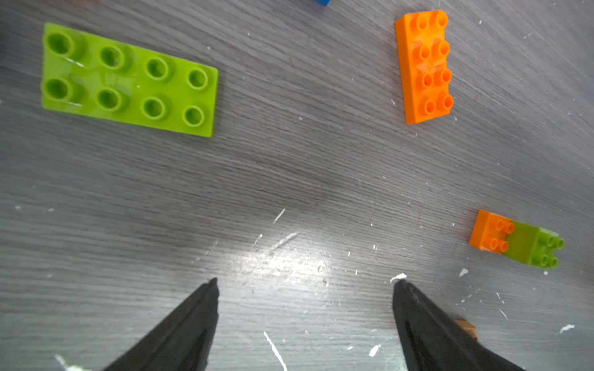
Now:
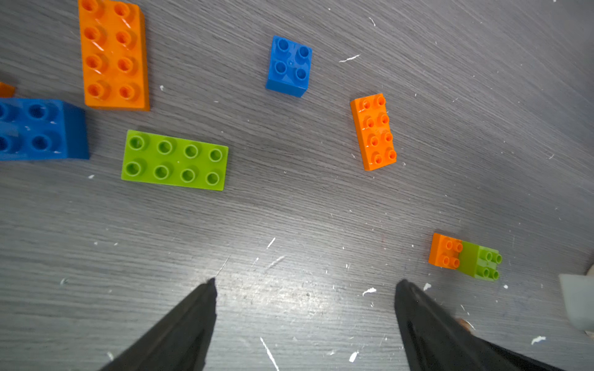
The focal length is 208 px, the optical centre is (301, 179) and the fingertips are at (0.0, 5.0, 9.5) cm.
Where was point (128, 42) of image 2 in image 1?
out of view
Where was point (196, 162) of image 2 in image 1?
[167, 88]
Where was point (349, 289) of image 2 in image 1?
[374, 274]
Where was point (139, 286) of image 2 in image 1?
[93, 269]
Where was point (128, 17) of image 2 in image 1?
out of view
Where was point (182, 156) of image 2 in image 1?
[143, 74]
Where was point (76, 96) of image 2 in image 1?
out of view
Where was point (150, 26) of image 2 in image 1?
out of view
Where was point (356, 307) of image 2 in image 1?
[382, 295]
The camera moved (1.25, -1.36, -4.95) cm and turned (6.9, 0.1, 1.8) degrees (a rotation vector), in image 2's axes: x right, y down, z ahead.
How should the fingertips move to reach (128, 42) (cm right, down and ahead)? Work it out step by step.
Match in image 1: out of view, so can't triangulate
Depth by eye ≈ 13.1 cm
Right of the camera ≈ -11.0 cm
Down from the camera ≈ -8.1 cm
From the fingertips = (right, down, depth) - fingertips = (-11.0, -8.1, 13.1) - (0.0, 5.0, 9.5) = (-11.0, -13.1, 3.6) cm
Between the fingers? no
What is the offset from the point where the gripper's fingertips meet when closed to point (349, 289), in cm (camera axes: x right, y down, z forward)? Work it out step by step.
Match in image 1: (374, 274)
Lens distortion: small
With the camera's turn undone = (374, 274) rotated by (-6.9, -0.1, -1.8) degrees = (382, 304)
Parallax in x = 382 - 349 = 33 px
Pixels from centre = 382 - 301 = 81 px
Depth = (focal length · move right - pixels from centre · move ahead) / parallax = (208 · 1.25 - 81 · (-4.95)) / 33 = (260 - (-400.95)) / 33 = 660.95 / 33 = 20.0 cm
Right of the camera ≈ 4.5 cm
Down from the camera ≈ 9.9 cm
From the fingertips = (right, down, depth) - fingertips = (4.5, 9.9, 20.0) - (0.0, 5.0, 9.5) = (4.5, 4.9, 10.5) cm
Between the fingers? no
